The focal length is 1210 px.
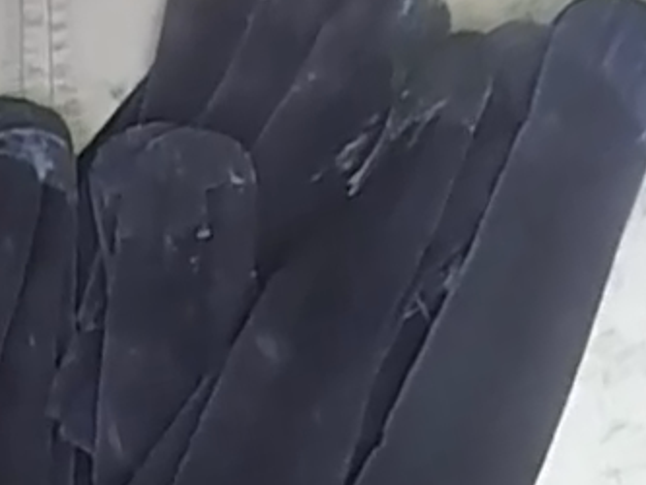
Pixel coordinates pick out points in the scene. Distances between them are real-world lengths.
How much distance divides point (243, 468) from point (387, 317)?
0.165ft

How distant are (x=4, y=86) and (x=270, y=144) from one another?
93 millimetres

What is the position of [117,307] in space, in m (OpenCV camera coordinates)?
(-0.051, 0.016, 0.297)

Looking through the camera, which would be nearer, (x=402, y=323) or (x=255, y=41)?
(x=402, y=323)

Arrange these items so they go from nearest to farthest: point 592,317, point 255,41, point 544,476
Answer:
point 544,476, point 592,317, point 255,41

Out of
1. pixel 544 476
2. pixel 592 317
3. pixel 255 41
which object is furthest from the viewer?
pixel 255 41

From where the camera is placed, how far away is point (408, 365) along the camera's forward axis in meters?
0.279

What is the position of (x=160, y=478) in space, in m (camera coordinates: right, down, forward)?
(-0.036, 0.052, 0.263)

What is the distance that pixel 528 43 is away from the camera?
344 mm

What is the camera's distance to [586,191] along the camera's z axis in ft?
1.054

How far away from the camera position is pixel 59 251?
1.005ft

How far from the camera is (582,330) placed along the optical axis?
299mm

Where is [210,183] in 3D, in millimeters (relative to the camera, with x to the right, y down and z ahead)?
(-30, -16, 318)

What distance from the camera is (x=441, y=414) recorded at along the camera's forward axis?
27.4 cm

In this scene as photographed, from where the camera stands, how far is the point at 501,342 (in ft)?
0.951

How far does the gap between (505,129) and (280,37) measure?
0.079m

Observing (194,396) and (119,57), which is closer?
(194,396)

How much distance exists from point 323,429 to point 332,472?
0.45 inches

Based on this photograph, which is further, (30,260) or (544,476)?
(30,260)

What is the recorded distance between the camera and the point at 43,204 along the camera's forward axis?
318 millimetres

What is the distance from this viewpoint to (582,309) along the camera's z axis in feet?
0.992

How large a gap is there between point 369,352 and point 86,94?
138mm
